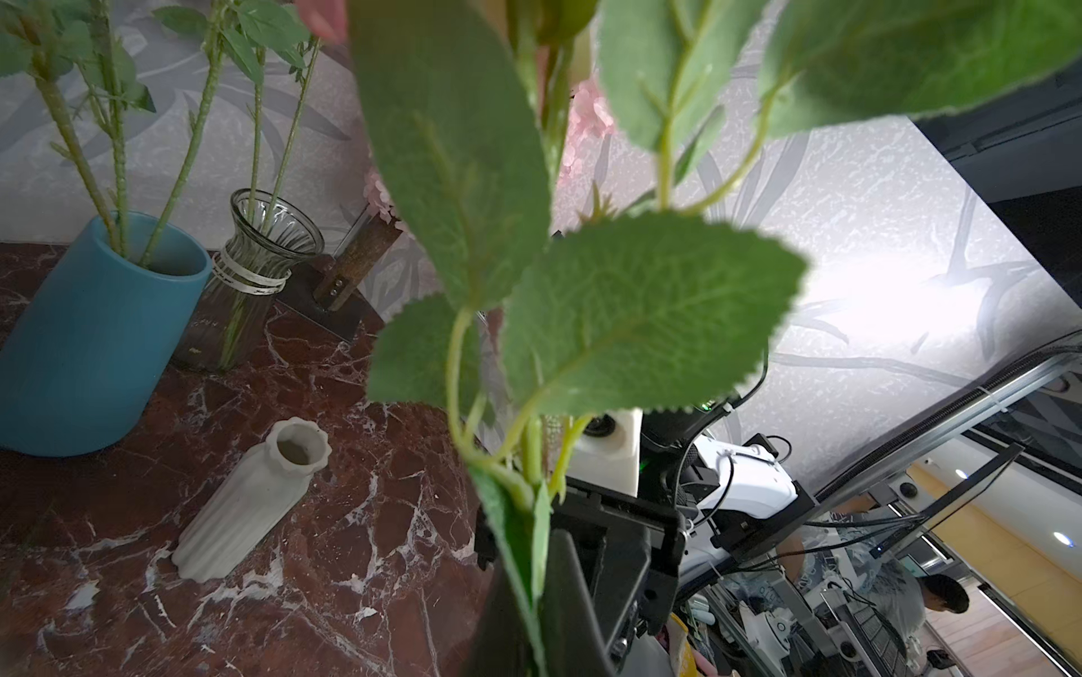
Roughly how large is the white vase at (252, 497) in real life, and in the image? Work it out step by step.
True size ~ 18.6 cm
Edge pixels: (184, 577), (316, 425)
Size in pixels = sqrt((316 - 184)**2 + (577 - 425)**2) = 201 px
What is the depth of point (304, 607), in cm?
41.0
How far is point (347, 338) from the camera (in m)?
0.726
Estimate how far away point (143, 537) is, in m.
0.353
